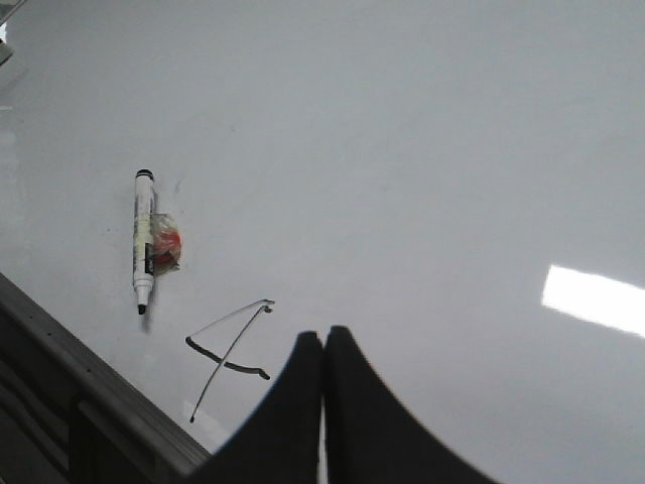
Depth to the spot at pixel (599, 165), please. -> 30.6 cm.
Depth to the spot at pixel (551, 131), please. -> 33.0 cm.
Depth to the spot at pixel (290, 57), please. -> 48.3 cm.
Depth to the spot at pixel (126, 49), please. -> 61.5 cm.
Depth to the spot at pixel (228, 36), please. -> 54.5 cm.
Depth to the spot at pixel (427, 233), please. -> 32.9 cm.
